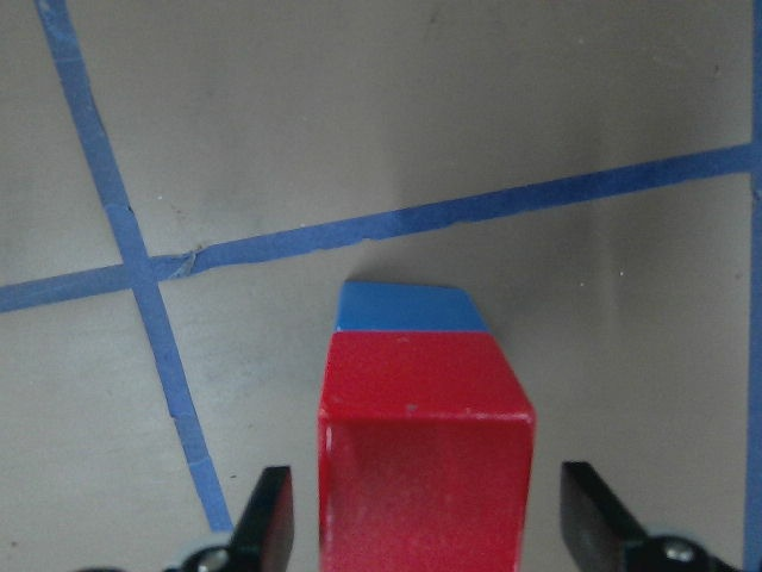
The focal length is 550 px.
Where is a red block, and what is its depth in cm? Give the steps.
Position in the image: (426, 416)
Edge pixels: (319, 451), (531, 451)
Apparent size = 531 − 319 = 212 px
Physical size ≈ 4.7 cm
Depth = focal length × physical size / apparent size = 550 × 4.7 / 212 = 12.2 cm
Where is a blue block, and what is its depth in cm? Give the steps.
Position in the image: (372, 306)
Edge pixels: (339, 306), (474, 306)
Apparent size = 474 − 339 = 135 px
Physical size ≈ 4.7 cm
Depth = focal length × physical size / apparent size = 550 × 4.7 / 135 = 19.1 cm
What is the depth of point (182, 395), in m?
0.225
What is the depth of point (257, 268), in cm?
21.0
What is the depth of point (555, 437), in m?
0.235
